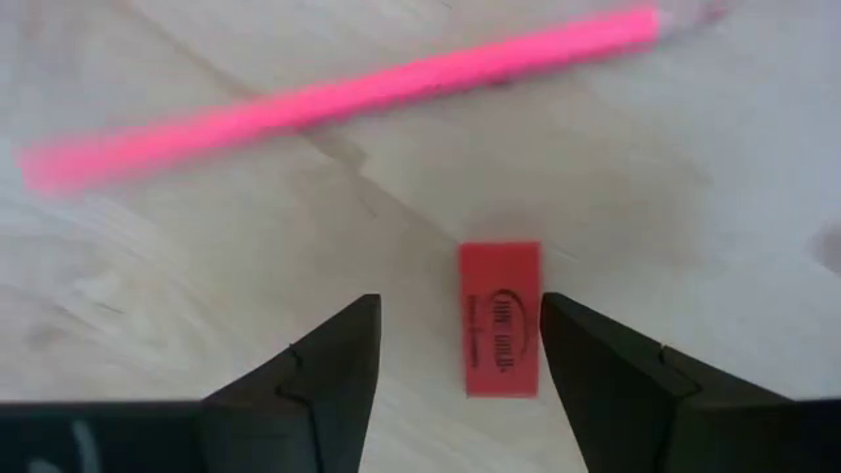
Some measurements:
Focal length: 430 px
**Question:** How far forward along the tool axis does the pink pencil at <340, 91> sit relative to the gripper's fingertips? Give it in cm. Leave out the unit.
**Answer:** 1.2

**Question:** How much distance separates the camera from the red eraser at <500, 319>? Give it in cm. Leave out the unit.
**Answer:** 11.4

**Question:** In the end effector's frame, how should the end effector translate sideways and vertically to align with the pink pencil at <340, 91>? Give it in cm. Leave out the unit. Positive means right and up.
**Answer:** -3.0, 5.4

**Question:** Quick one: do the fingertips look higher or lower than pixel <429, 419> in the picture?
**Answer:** Higher.

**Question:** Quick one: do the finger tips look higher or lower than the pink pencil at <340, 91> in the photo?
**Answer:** Lower.

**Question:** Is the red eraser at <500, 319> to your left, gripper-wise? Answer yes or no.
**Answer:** No.

